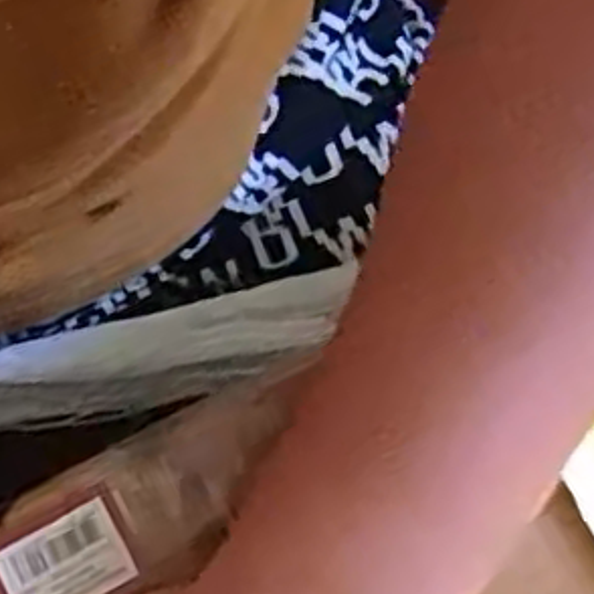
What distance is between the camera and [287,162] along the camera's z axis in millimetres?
509

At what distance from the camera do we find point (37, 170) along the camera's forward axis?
365 mm

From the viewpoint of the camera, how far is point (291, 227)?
527 mm

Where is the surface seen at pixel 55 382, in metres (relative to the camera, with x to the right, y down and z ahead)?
(-0.110, 0.039, 0.513)

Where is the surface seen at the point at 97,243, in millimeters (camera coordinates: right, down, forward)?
(-73, -20, 415)

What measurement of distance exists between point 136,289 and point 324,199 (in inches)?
3.75

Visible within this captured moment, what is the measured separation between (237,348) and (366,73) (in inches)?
5.44

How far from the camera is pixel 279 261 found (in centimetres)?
53.2

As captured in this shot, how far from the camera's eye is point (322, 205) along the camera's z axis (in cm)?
52.4

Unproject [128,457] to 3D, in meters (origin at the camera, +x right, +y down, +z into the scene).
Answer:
(-0.046, 0.043, 0.307)

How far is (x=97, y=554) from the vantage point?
0.297 m

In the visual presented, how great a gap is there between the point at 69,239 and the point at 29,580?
5.68 inches

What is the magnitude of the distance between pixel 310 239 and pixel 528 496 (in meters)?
0.269

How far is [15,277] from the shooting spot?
40.4 centimetres

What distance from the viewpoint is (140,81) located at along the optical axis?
0.357m

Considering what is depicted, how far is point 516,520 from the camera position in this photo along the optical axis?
0.899 feet

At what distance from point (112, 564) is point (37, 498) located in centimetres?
2.6
